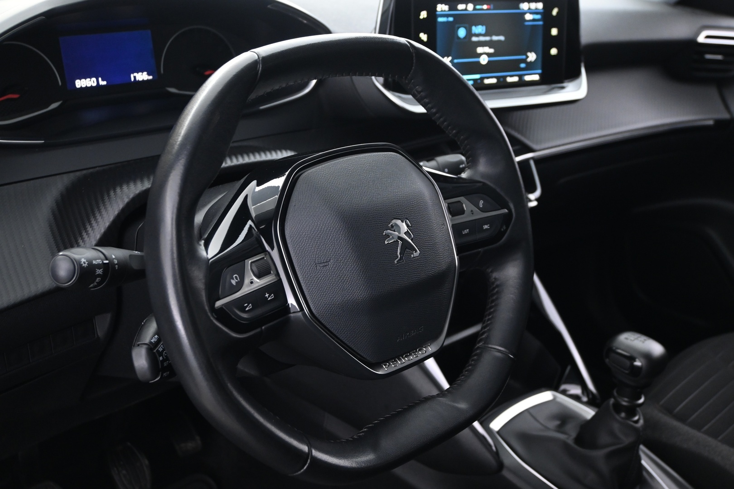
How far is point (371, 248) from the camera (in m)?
0.60
